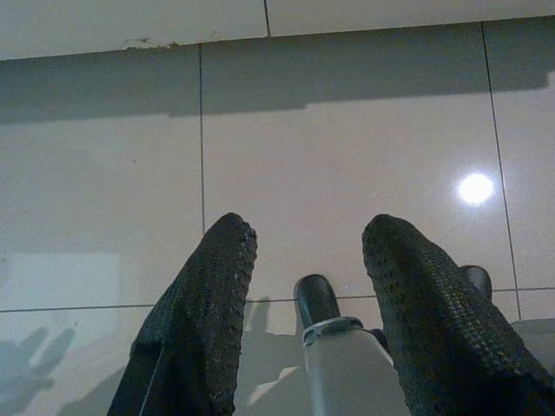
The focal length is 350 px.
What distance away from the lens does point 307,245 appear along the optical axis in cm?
66.4

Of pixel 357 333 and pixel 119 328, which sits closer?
pixel 357 333

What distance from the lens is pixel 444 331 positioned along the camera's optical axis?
6.3 centimetres

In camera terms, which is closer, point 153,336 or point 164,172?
point 153,336

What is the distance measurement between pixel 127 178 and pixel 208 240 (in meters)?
0.688

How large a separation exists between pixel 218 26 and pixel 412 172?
443 mm

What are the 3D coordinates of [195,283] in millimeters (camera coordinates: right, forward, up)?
(-17, 70, -15)

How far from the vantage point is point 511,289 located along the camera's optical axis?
632 millimetres

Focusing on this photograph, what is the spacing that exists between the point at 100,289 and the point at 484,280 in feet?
2.361

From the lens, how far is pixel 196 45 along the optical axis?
0.724 m

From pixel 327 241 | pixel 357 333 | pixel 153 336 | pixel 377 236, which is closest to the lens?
pixel 153 336

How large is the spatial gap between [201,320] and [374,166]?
64.4 centimetres

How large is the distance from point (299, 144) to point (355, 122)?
0.117 m

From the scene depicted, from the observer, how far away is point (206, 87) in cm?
71.1

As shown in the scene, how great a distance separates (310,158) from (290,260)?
0.201m

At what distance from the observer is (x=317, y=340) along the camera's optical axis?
34.3cm

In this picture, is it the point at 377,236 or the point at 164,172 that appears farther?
the point at 164,172

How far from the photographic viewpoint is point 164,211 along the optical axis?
68.9 centimetres

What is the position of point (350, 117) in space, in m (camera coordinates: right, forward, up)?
(0.139, 0.685, 0.179)

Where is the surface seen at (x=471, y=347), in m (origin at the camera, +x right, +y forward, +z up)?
(0.032, 0.059, -0.024)

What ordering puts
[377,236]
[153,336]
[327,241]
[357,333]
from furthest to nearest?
1. [327,241]
2. [357,333]
3. [377,236]
4. [153,336]

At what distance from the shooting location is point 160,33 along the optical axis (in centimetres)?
62.8

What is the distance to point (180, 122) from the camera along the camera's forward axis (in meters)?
0.707
